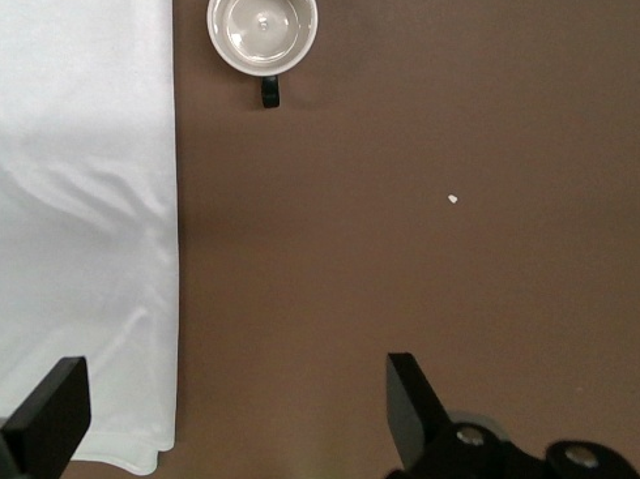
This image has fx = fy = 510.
1. Find the gripper displacement, left-right and up-down in the camera view, that aligns it with the cup. (Unit: millimeters) A rough figure will do. Return JSON. Count right and up as positive.
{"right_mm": 4, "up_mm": 192}
2. how far forward must the claw go to be level with the cup
(Unit: millimeters) A rough figure will do. Return JSON.
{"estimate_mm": 369}
